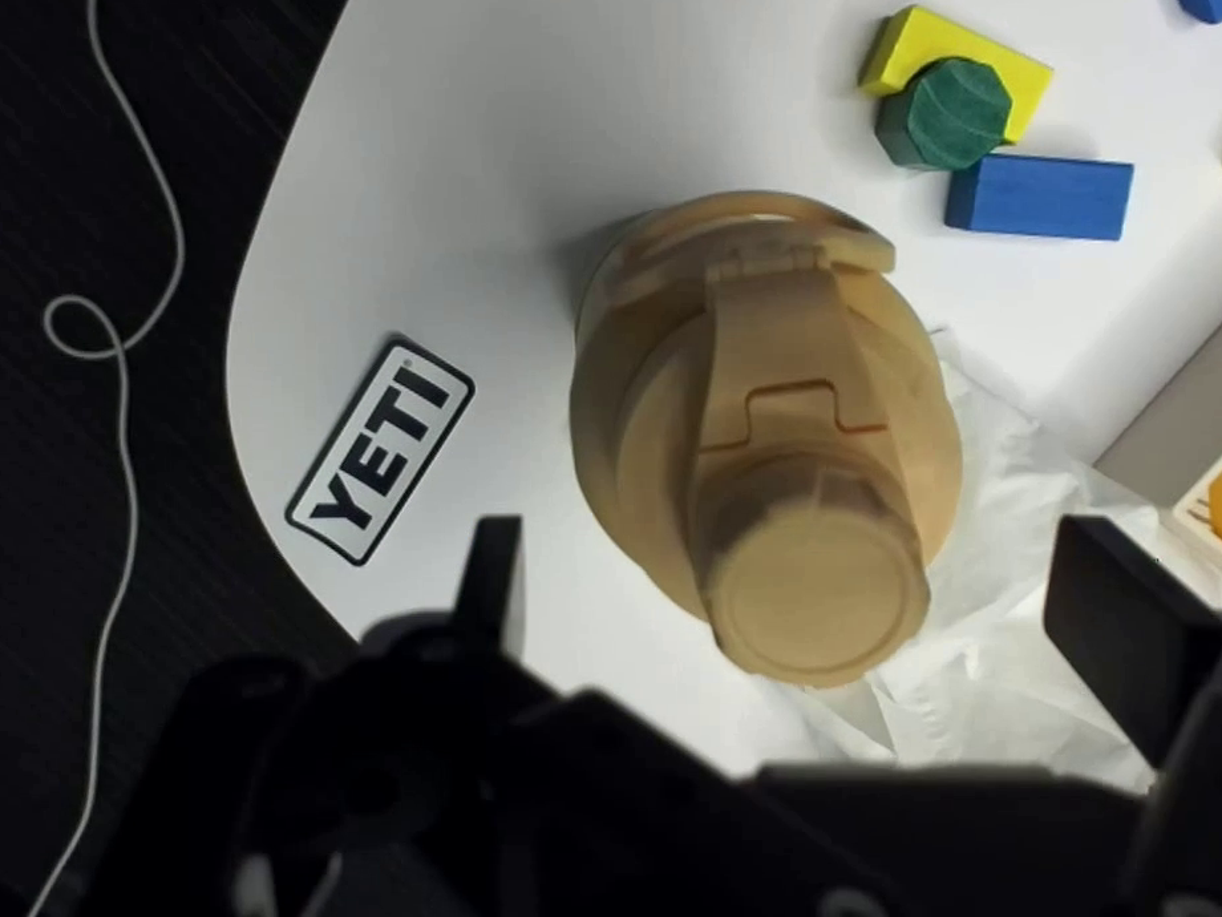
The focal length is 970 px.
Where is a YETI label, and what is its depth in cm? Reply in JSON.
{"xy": [380, 453], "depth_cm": 43.3}
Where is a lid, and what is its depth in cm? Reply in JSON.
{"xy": [820, 592], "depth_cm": 16.5}
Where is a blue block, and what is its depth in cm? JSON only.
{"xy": [1040, 198], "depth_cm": 37.6}
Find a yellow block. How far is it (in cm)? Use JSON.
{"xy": [958, 41], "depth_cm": 36.2}
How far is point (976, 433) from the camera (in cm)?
37.9
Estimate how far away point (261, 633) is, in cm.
131.2
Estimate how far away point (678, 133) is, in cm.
39.6
